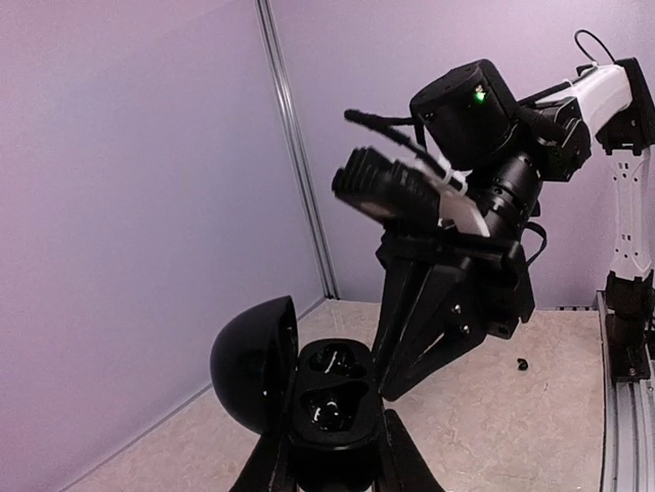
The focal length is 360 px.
Prompt: Locate a glossy black clamshell charging case with one point. If it isn't there, say "unknown".
Response: <330, 402>

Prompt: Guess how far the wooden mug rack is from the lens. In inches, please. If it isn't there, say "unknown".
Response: unknown

Prompt: farther from camera: point <332, 404> than point <168, 207>? Answer yes or no.
Response: no

Prompt: depth from camera for point <106, 303>
In inches, please.
Response: about 22.3 in

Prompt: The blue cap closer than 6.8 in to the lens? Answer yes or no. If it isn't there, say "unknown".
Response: unknown

